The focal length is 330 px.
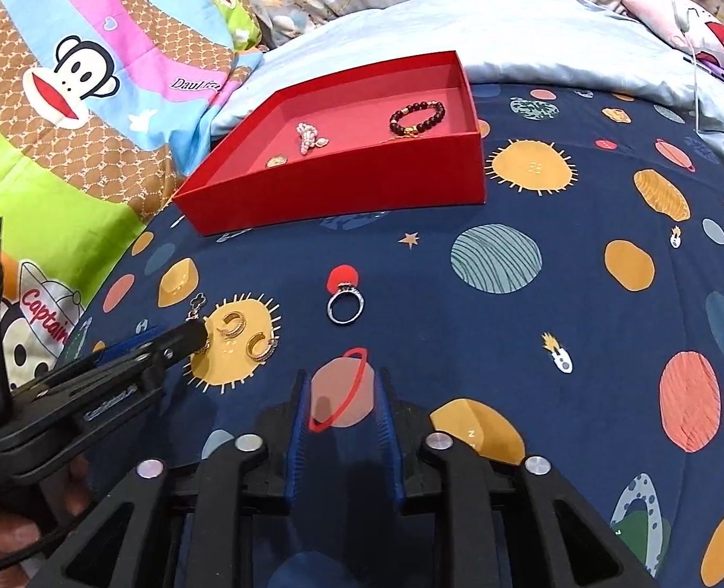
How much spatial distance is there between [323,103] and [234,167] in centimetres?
15.5

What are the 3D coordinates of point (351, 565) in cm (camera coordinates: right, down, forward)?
(-0.2, 10.6, 9.6)

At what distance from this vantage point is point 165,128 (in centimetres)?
39.4

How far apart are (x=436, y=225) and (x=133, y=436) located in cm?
23.5

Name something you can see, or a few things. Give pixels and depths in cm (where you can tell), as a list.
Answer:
- red tray [340, 193]: 20.3 cm
- silver ring [346, 307]
- bright cartoon-monkey quilt [49, 103]
- dark bead bracelet [417, 118]

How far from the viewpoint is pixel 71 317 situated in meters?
0.278

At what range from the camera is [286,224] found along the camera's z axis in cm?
23.4

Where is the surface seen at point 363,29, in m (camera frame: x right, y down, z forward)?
(0.017, -0.686, 0.646)

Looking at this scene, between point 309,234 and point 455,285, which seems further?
point 309,234

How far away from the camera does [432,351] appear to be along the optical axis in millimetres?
144

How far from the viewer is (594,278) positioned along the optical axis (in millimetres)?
137

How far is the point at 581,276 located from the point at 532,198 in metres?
0.065

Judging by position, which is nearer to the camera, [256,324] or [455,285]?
[455,285]

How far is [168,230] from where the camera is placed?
0.313 meters

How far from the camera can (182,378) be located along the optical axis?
0.583 ft

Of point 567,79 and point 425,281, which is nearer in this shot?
point 425,281

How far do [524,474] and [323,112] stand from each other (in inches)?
16.58

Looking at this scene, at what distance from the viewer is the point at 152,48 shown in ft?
1.454
